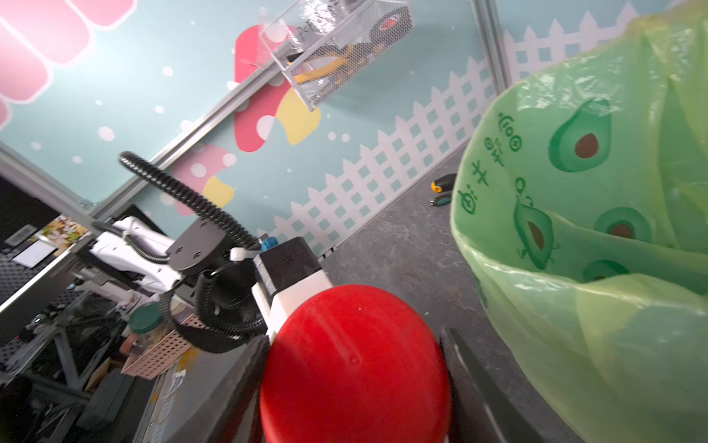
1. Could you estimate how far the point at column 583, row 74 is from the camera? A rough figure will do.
204 mm
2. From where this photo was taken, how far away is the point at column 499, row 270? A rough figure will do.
129 mm
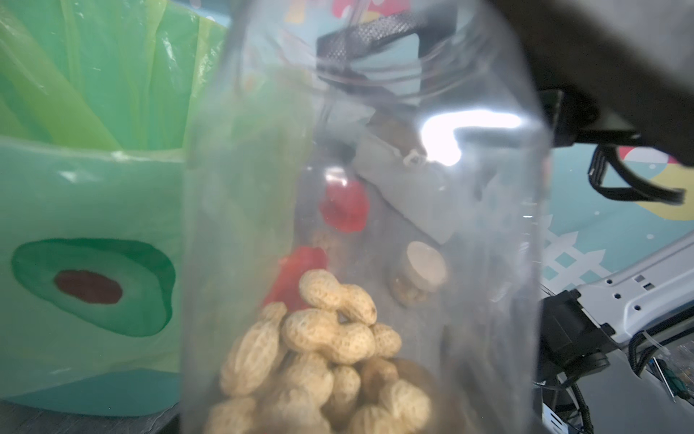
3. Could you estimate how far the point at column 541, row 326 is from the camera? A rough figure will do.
348 mm
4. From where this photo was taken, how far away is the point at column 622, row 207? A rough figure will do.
514 mm
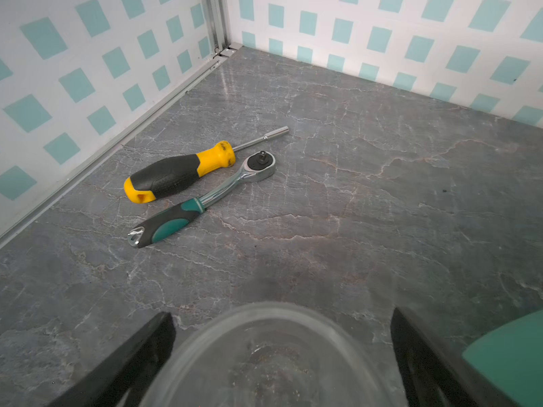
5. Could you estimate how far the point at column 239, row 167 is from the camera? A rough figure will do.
257 mm
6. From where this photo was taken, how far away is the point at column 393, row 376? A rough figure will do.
158 mm
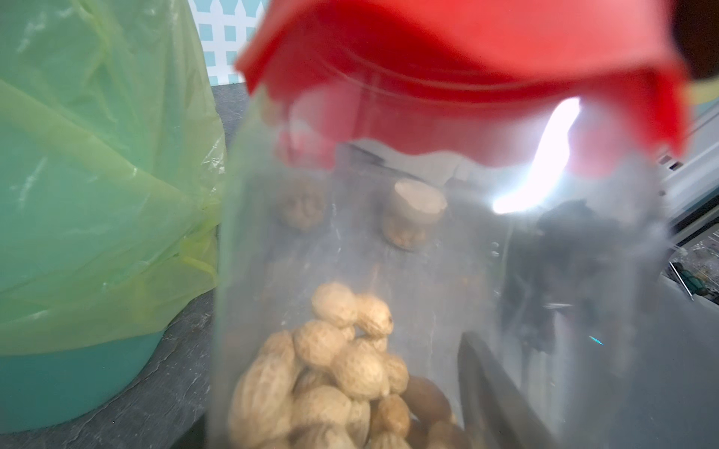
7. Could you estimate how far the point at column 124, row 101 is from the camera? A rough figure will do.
93 mm
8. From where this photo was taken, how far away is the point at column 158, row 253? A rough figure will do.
126 mm
